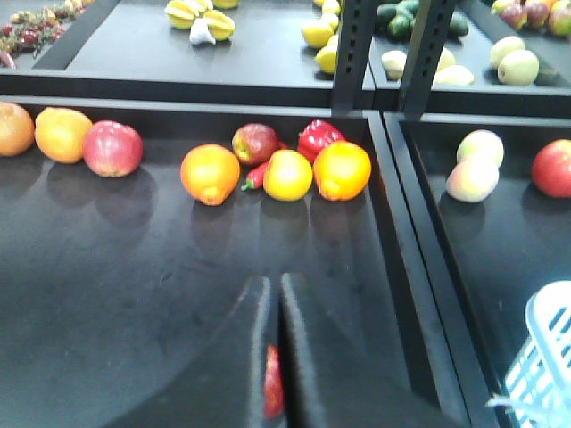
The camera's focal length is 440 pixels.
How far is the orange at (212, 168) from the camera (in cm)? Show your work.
Actual size ≈ 9.2 cm
Opposite edges: (192, 194), (228, 149)
Apparent size = √((228 − 192)² + (194 − 149)²) = 58 px
Depth = focal length × actual size ÷ apparent size = 440 × 9.2 ÷ 58 = 69.8 cm
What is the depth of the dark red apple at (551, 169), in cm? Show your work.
Actual size ≈ 9.1 cm
Opposite edges: (551, 142), (551, 196)
Apparent size = 196 − 142 = 54 px
Depth = focal length × actual size ÷ apparent size = 440 × 9.1 ÷ 54 = 74.1 cm
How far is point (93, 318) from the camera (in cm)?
56.0
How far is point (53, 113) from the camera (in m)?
0.750
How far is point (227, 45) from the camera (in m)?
1.179
